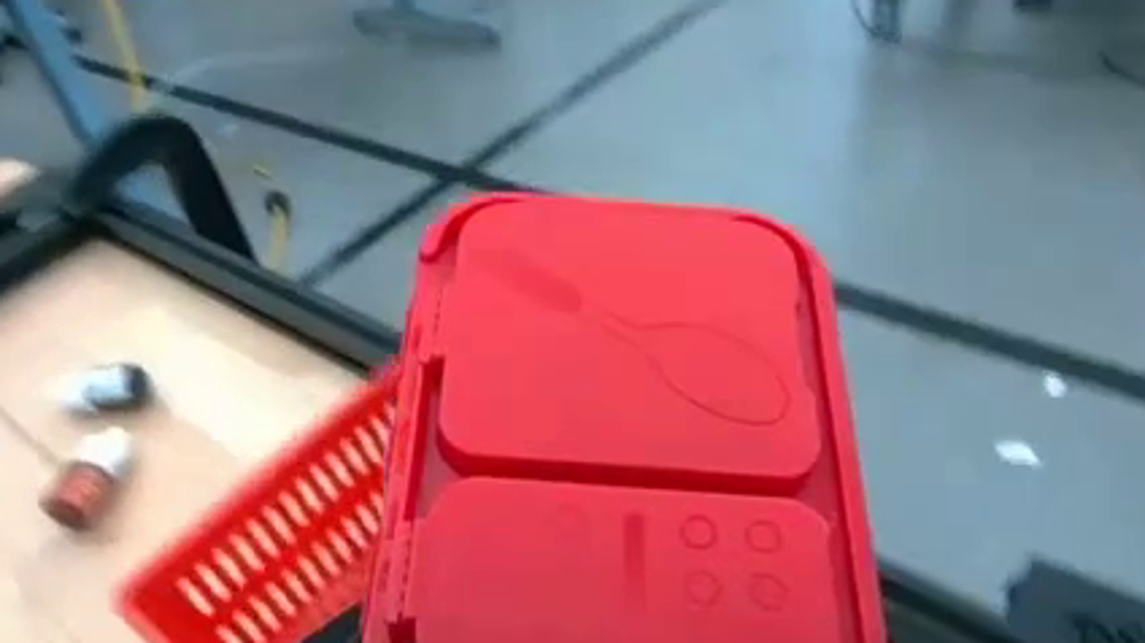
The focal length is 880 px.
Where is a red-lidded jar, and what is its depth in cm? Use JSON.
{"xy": [625, 622], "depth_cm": 7.4}
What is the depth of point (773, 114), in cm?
219.3
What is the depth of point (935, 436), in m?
1.404
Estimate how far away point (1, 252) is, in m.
0.509
